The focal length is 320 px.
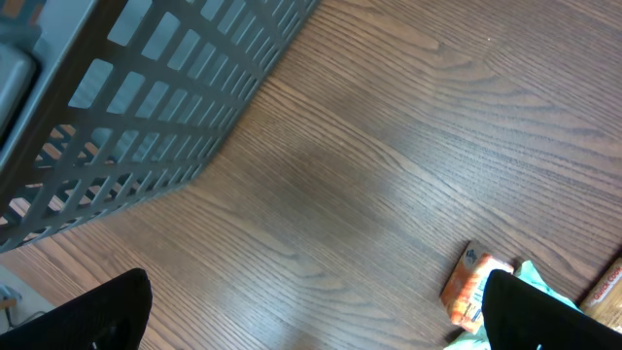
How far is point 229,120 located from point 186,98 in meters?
0.12

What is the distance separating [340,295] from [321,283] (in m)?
0.03

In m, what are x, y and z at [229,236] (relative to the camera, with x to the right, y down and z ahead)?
(-0.101, 0.074, 0.388)

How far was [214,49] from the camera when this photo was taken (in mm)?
228

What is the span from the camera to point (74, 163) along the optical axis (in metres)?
0.17

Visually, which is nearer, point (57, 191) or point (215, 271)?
point (57, 191)

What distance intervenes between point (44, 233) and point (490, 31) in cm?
42.2

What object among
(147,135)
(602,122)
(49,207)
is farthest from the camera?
(602,122)

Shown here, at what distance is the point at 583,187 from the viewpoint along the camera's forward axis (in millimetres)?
320

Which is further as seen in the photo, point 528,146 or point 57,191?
point 528,146

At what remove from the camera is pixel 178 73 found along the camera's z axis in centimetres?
20.0

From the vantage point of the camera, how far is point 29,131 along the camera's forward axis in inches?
5.22

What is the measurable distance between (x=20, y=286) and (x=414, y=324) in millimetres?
539

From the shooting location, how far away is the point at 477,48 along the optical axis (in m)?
0.33

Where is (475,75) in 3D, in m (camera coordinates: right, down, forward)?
(0.174, -0.107, 0.333)

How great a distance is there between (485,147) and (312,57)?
214 mm

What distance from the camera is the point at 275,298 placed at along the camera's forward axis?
382 mm

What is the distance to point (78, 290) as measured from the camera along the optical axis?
0.43 meters

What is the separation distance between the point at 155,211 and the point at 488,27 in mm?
443

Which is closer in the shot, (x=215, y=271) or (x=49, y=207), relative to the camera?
(x=49, y=207)

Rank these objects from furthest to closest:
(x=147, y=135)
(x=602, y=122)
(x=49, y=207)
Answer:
(x=602, y=122) → (x=147, y=135) → (x=49, y=207)

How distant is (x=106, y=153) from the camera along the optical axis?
18.9 centimetres

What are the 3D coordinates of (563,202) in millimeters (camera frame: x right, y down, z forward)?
(260, 27, 323)
